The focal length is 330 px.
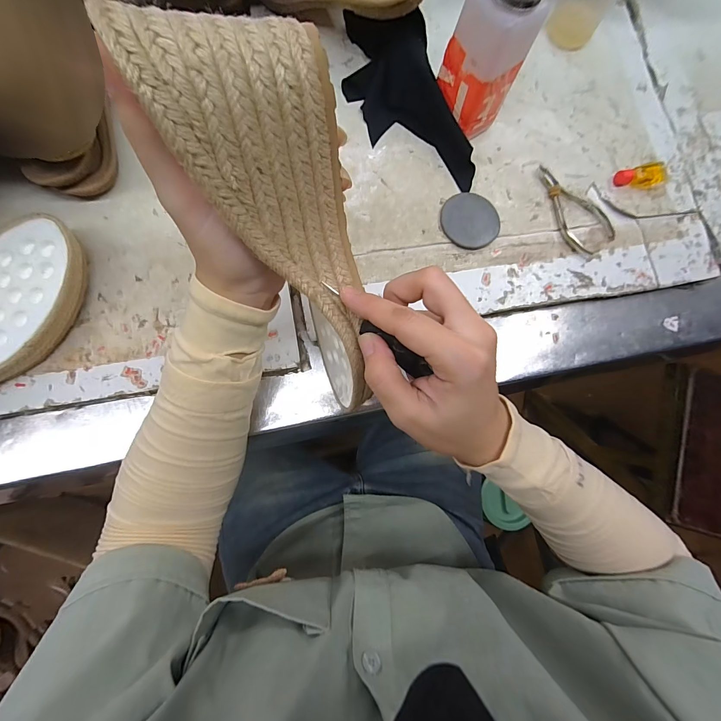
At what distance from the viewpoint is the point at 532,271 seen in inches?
12.88

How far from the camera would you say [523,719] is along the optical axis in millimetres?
168

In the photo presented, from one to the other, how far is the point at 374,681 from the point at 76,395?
0.295 metres

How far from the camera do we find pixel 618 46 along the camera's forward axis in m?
0.374

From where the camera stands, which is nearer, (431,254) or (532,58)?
(431,254)

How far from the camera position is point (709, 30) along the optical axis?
1.283 feet

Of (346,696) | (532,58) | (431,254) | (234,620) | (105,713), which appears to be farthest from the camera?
(532,58)

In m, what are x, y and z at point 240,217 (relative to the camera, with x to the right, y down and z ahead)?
(-0.054, -0.064, 0.148)

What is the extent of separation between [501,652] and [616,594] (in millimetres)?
100

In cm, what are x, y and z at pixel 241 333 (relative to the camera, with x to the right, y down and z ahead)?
(-7.3, -1.7, 20.4)

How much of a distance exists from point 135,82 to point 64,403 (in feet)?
0.858

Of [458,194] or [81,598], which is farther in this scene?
[458,194]

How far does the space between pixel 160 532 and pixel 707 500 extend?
2.813ft

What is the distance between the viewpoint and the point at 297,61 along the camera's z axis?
0.406 feet

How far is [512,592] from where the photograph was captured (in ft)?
0.814

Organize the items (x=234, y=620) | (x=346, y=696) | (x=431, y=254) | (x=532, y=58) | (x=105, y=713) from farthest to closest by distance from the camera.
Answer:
(x=532, y=58) > (x=431, y=254) > (x=234, y=620) > (x=346, y=696) > (x=105, y=713)

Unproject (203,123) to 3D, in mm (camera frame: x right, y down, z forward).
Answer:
(-56, -84, 118)

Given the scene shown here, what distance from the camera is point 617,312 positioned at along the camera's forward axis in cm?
34.7

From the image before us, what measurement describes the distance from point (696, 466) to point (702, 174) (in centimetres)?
52.3

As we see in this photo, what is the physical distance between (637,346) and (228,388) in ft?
1.305

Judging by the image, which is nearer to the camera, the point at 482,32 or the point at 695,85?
the point at 482,32

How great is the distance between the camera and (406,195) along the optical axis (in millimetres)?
324

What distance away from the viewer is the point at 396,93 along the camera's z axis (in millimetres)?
322
